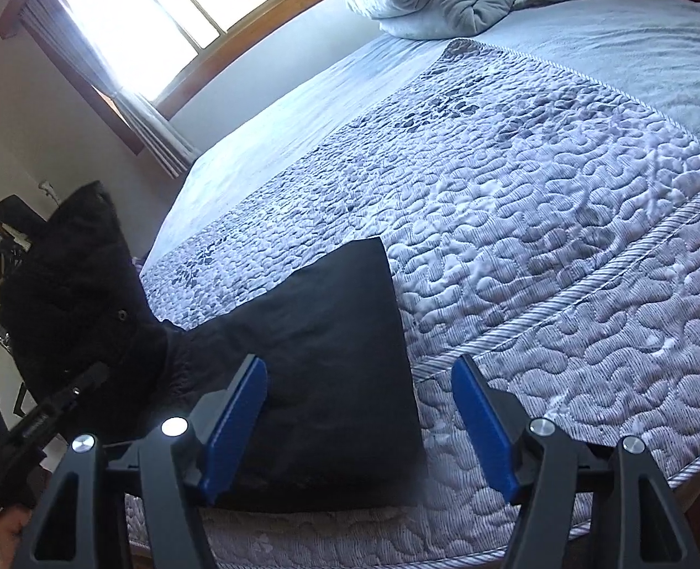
1. Point (596, 56) is how far from point (363, 346)? [m] Leave out the unit.
0.562
2. Of point (262, 3) and point (363, 346), which is a longer way from the camera?
point (262, 3)
3. Tell me whether point (215, 254) is closer to the camera than point (595, 423). Yes or no?
no
